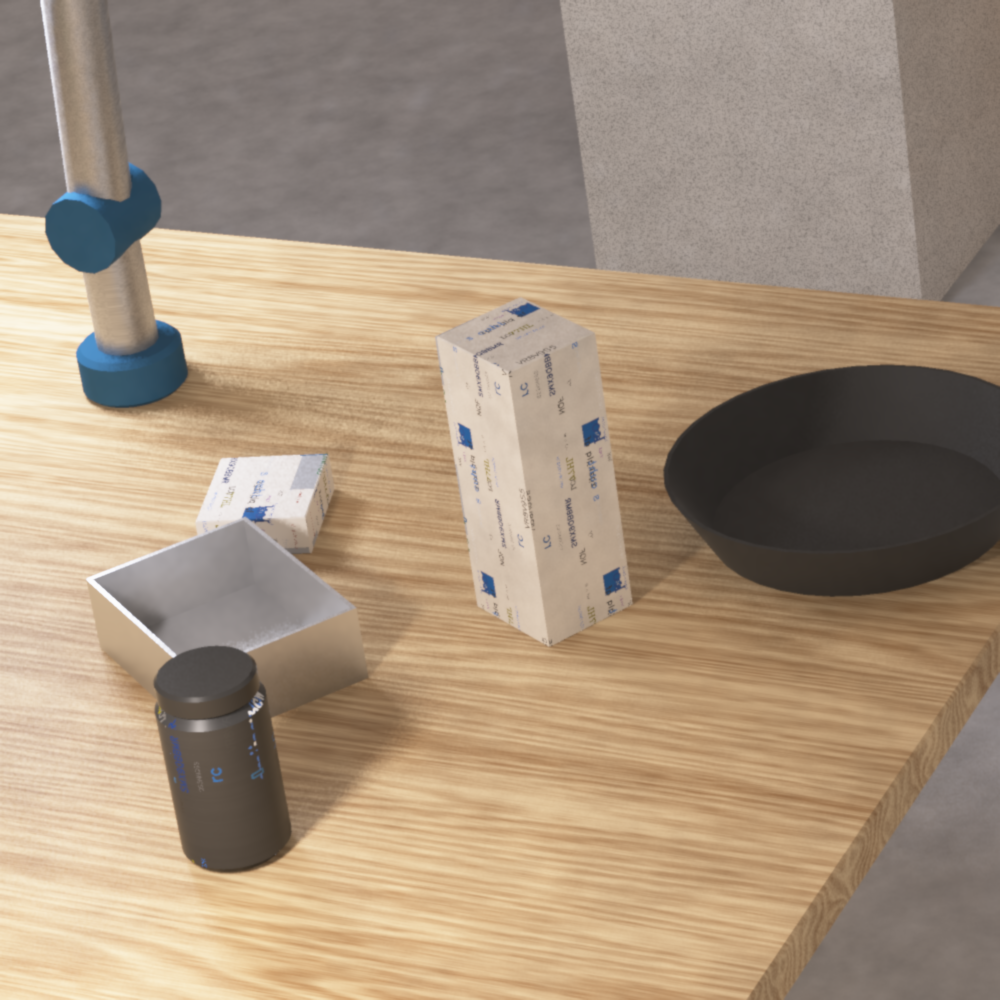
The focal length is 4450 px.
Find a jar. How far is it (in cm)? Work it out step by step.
Location: (221, 759)
Edges: (199, 647), (243, 869)
Size in the image = √((243 − 199)² + (869 − 647)²) = 226 px
True size ≈ 12.9 cm
Depth = focal length × true size ÷ size in the image = 4450 × 12.9 ÷ 226 = 254.0 cm
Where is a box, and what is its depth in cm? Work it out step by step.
Location: (535, 470)
Edges: (509, 302), (563, 639)
Size in the image = √((563 − 509)² + (639 − 302)²) = 341 px
True size ≈ 20.9 cm
Depth = focal length × true size ÷ size in the image = 4450 × 20.9 ÷ 341 = 272.7 cm
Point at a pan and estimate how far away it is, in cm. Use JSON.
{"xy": [845, 478], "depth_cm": 284.5}
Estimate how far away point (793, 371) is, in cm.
299.0
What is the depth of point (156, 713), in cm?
252.0
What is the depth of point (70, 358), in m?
3.152
